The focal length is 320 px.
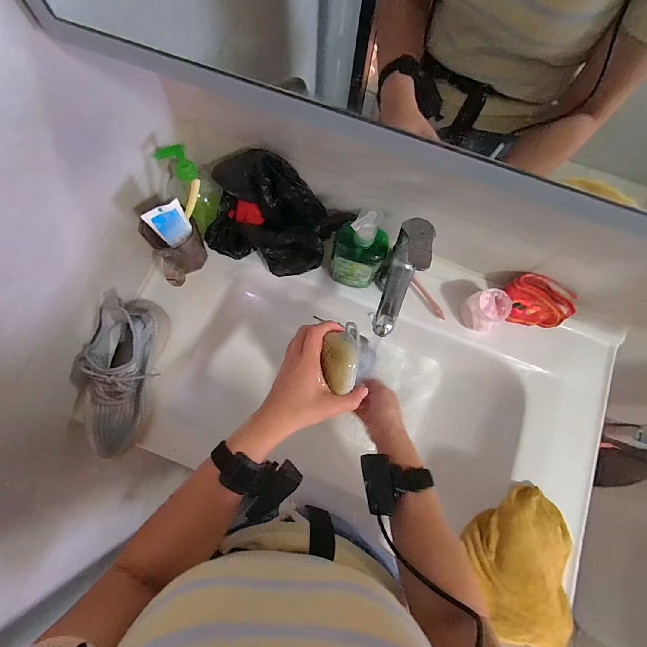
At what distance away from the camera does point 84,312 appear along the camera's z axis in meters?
0.44

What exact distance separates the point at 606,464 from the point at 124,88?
1.54 metres

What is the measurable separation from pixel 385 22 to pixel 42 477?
3.049ft

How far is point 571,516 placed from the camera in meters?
0.49

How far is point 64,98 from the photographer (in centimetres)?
32.4

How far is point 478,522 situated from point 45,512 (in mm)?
702

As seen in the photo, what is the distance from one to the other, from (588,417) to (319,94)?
1136 mm

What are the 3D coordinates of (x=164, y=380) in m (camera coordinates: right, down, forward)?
(-0.266, 0.096, 0.514)

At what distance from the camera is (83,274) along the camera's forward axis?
415 millimetres

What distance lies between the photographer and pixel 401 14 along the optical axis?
0.54m

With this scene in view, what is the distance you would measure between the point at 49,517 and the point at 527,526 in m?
0.76

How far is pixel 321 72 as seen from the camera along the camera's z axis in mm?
1030

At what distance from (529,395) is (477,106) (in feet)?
1.61

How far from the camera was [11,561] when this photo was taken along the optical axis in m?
0.46

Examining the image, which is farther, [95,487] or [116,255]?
[95,487]

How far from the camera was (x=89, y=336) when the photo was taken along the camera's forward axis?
46.2cm

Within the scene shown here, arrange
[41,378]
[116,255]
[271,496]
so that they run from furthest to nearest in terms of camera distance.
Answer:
1. [116,255]
2. [41,378]
3. [271,496]

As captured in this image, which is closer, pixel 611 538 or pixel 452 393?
pixel 452 393

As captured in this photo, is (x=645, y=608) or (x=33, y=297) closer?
(x=33, y=297)

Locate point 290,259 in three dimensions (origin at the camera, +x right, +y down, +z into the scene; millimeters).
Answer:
(-58, -108, 547)

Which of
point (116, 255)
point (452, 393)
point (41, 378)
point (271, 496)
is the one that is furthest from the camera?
point (452, 393)

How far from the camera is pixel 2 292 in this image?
31.9cm

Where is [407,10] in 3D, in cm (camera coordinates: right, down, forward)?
(12.9, -49.0, 53.0)
